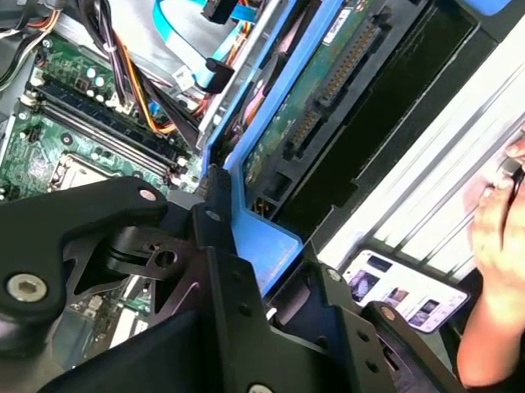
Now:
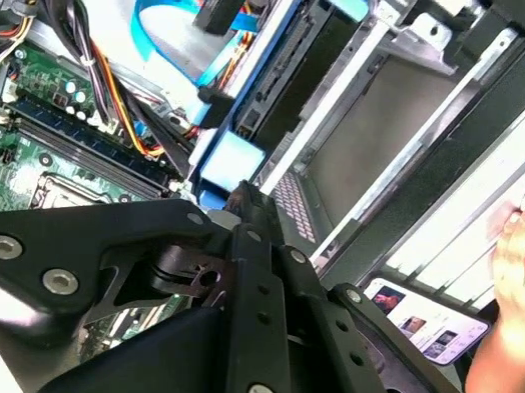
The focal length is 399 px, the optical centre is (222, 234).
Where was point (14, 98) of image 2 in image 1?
[41, 82]
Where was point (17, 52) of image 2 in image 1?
[44, 42]
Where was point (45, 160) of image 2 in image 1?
[66, 139]
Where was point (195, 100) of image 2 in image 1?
[204, 69]
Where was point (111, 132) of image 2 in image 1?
[127, 112]
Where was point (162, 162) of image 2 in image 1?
[171, 140]
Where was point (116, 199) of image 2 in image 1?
[129, 175]
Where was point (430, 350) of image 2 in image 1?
[415, 318]
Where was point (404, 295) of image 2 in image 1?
[390, 264]
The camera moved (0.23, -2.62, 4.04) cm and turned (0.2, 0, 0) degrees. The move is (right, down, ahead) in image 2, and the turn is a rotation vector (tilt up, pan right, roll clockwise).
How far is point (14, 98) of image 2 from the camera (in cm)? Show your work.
In image 1: (41, 82)
Lens distortion: small
With the camera's turn undone = (41, 82) rotated by (-0.2, 0, 0) degrees = (41, 84)
Parallax in x = 41 - 14 = 27 px
Pixels from centre = 41 - 222 = -181 px
Depth = (focal length * move right - pixels from centre * move ahead) / parallax = (399 * 0.23 - (-181) * 4.04) / 27 = (91.77 - (-731.24)) / 27 = 823.01 / 27 = 30.5 cm
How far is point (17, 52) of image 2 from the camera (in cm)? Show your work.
In image 1: (44, 42)
Lens distortion: small
With the camera's turn undone = (44, 42) rotated by (-0.2, 0, 0) degrees = (44, 44)
Parallax in x = 44 - 17 = 27 px
Pixels from centre = 44 - 222 = -178 px
Depth = (focal length * move right - pixels from centre * move ahead) / parallax = (399 * 0.23 - (-178) * 4.04) / 27 = (91.77 - (-719.12)) / 27 = 810.89 / 27 = 30.0 cm
